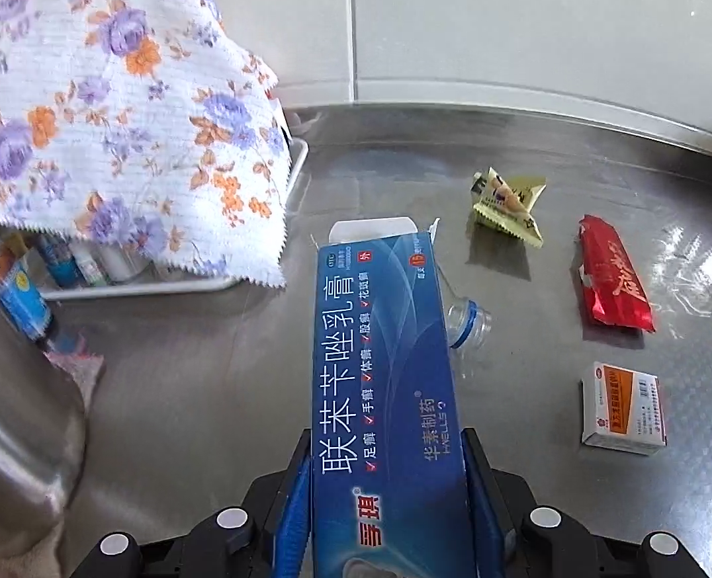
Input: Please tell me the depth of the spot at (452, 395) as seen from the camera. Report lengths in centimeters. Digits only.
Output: 10.6
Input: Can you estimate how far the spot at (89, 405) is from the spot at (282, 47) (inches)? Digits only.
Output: 16.1
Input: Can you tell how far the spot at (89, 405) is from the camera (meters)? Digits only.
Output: 0.229
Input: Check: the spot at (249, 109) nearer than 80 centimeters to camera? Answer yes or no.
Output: Yes.
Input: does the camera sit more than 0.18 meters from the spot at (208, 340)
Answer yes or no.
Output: Yes.
